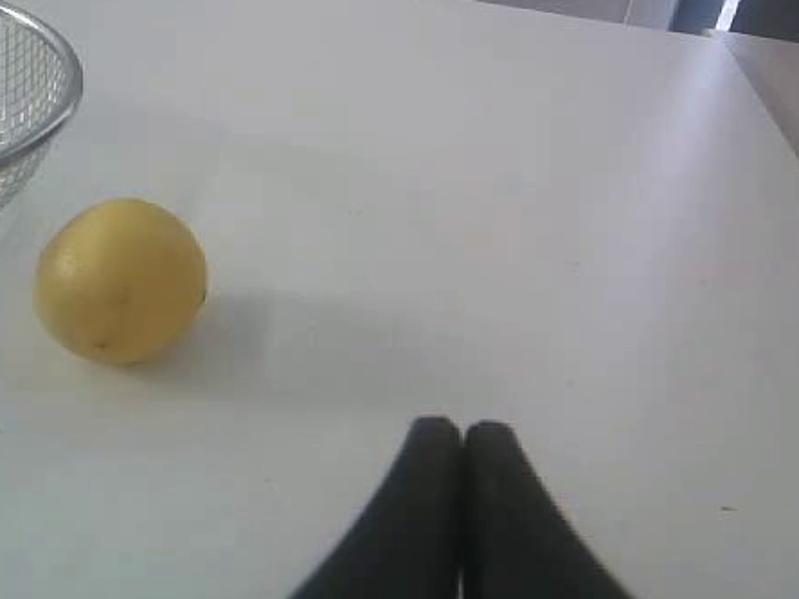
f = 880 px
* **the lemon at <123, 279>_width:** 6 cm.
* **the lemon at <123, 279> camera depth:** 31 cm.
